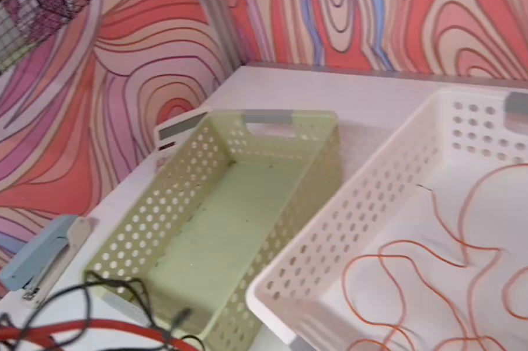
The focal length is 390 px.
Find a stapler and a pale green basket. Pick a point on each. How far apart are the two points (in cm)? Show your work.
Stapler: pixel (33, 271), depth ≈ 59.0 cm
Pale green basket: pixel (243, 184), depth ≈ 57.0 cm
Offset in the image plane ≈ 33.6 cm
Depth offset = 59.0 − 57.0 = 2.0 cm
Total distance = √(offset in the image plane² + depth offset²) = √(33.6² + 2.0²) = 33.7 cm
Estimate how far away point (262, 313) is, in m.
0.320
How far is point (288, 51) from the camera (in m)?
0.757
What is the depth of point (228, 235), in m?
0.516
